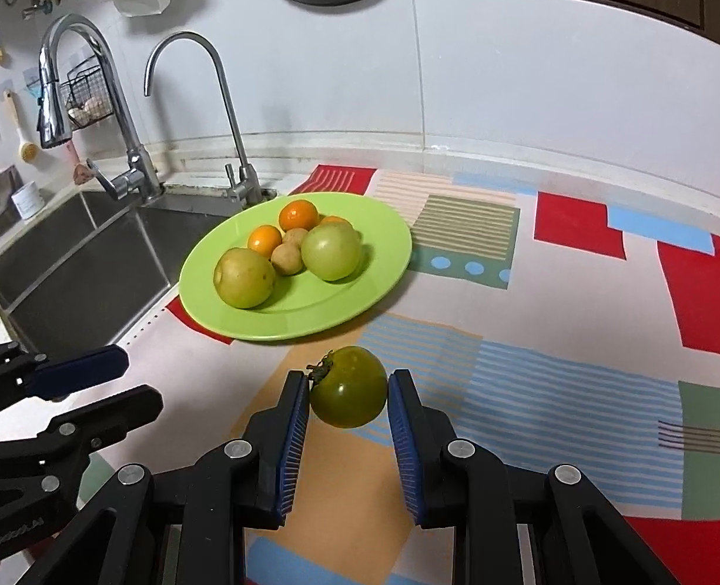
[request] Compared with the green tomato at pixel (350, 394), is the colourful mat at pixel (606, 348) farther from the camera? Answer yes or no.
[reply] Yes
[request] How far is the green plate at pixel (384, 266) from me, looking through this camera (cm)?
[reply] Roughly 30.4cm
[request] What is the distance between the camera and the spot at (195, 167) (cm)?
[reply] Roughly 60.5cm
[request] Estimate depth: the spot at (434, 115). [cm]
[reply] Roughly 39.8cm
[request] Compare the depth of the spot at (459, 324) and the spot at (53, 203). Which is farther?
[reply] The spot at (53, 203)
